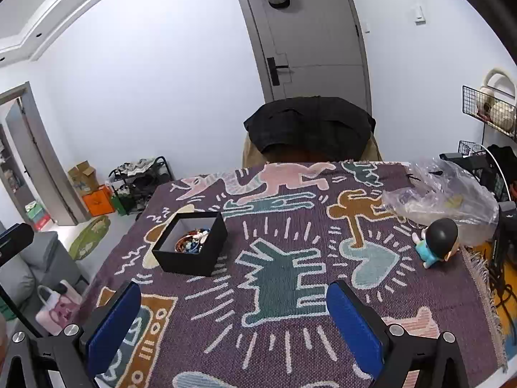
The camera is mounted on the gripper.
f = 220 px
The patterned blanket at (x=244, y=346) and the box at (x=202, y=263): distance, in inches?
Best guess: 6.0 in.
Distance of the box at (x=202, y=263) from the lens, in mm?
It's about 362 mm away.
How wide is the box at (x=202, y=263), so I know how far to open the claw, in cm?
About 12.6 cm.
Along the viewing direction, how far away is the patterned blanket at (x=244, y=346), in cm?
About 26.6 cm from the camera.
